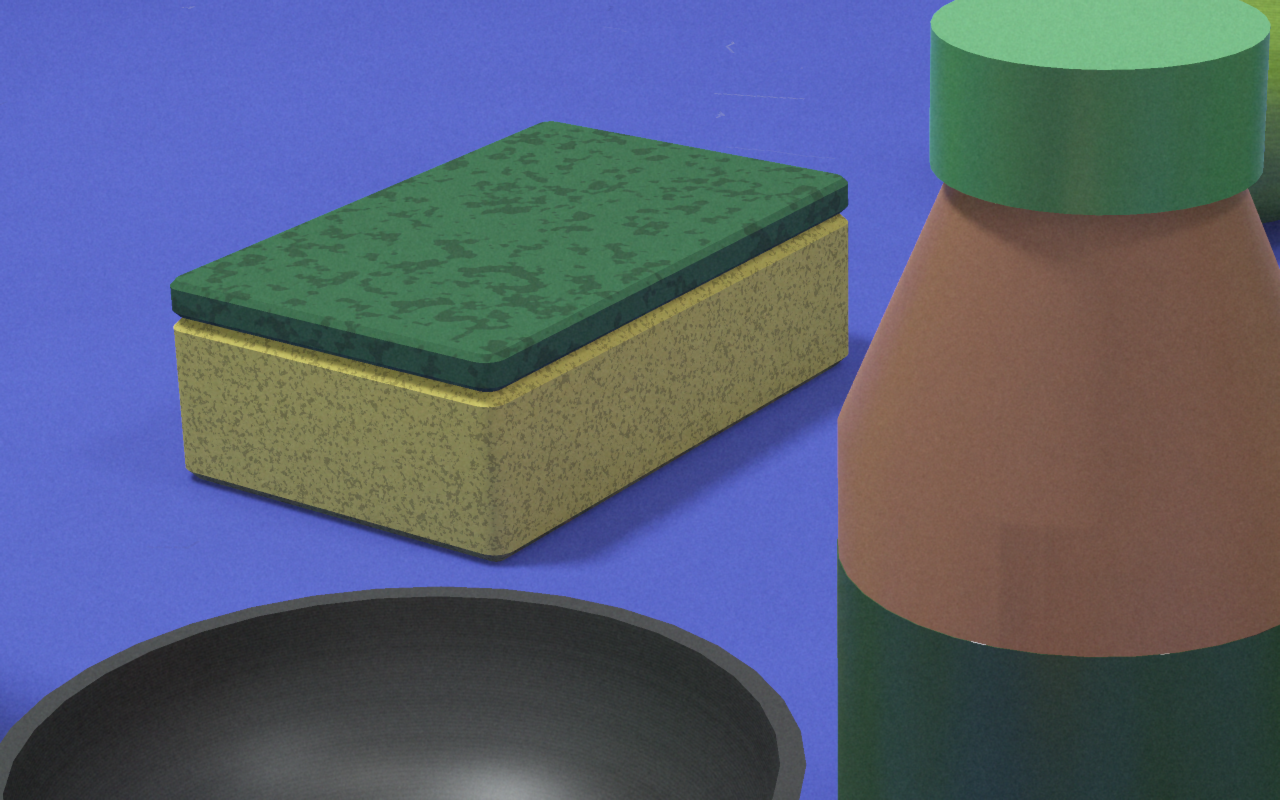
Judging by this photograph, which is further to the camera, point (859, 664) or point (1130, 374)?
point (859, 664)

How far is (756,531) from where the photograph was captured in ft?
1.62

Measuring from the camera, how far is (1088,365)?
27.9 centimetres

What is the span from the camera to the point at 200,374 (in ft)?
1.66

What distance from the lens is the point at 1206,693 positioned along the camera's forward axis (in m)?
0.29

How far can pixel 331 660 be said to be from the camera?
1.348 ft

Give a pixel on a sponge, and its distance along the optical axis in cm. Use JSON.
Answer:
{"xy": [511, 333], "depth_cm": 47.9}

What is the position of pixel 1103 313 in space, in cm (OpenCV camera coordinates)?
(4.0, -0.8, 27.9)

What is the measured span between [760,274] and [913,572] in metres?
0.24

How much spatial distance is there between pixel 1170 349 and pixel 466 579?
215 millimetres

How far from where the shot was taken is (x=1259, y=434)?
0.28 metres

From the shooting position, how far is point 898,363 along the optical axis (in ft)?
0.95

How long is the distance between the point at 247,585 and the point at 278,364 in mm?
37

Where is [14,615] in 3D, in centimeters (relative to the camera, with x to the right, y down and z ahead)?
(-9.2, 3.2, 47.2)

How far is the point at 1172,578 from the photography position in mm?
282

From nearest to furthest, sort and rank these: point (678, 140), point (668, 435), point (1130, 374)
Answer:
point (1130, 374) → point (668, 435) → point (678, 140)

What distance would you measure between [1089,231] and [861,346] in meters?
0.29

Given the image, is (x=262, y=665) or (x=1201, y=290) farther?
(x=262, y=665)
